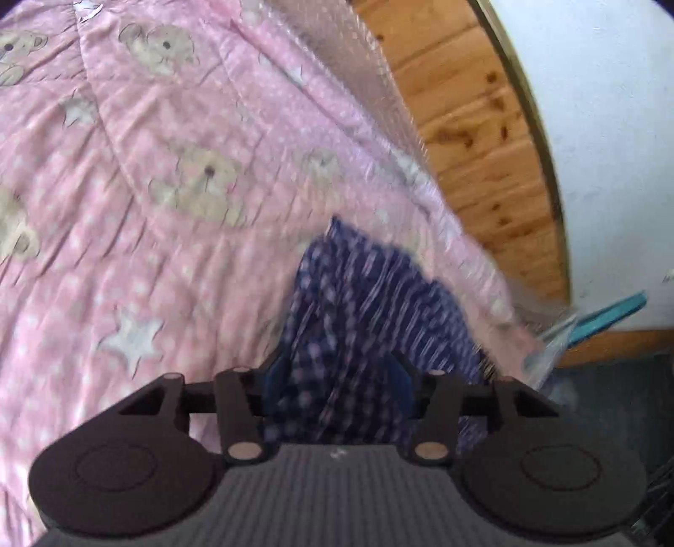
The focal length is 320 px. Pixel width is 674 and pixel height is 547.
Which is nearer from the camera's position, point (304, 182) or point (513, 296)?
point (304, 182)

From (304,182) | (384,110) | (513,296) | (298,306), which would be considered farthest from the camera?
(513,296)

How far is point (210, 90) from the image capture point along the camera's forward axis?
17.5cm

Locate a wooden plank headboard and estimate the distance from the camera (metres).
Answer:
(484, 139), 0.360 metres

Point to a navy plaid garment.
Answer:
(371, 303)

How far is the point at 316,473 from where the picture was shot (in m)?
0.053

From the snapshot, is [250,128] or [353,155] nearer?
[250,128]

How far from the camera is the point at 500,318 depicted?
0.626m

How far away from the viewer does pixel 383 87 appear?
0.912 ft

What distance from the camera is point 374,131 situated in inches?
12.41

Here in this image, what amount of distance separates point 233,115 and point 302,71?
10.0cm

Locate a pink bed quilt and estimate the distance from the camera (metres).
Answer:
(147, 190), 0.125 metres

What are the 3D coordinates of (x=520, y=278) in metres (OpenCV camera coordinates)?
(0.445, -0.020, 0.675)

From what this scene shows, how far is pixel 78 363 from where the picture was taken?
8.2cm

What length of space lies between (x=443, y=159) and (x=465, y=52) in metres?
0.166

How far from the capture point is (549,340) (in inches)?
34.30

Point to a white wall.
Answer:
(611, 126)

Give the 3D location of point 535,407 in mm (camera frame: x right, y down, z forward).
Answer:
(58, 36, 74)

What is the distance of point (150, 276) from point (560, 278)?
87.1cm

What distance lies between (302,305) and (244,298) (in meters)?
0.032

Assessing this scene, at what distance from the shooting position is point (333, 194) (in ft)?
0.858
